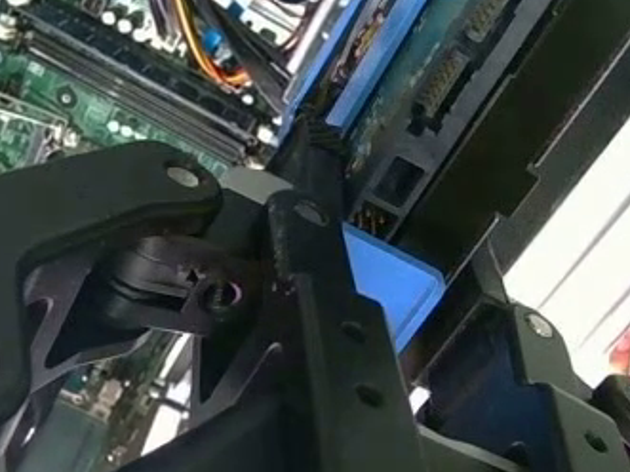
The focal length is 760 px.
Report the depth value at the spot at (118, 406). approximately 18.9 inches
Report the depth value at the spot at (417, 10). approximately 5.5 inches
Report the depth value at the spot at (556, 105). approximately 4.6 inches
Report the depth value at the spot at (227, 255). approximately 4.4 inches
